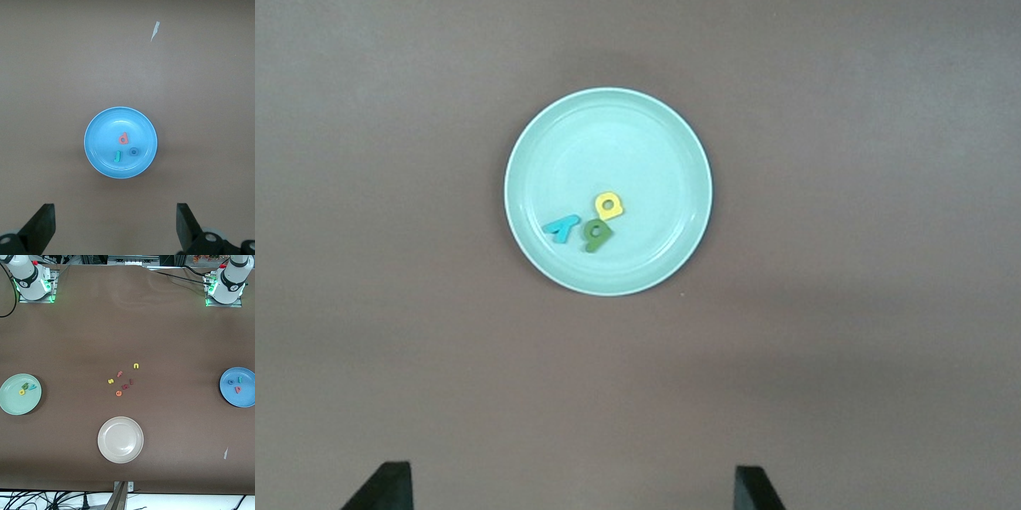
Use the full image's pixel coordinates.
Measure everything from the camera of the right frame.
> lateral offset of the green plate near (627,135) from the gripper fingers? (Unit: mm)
27 mm right, roughly.
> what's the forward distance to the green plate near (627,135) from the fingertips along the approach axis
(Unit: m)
0.388 m from the fingertips.
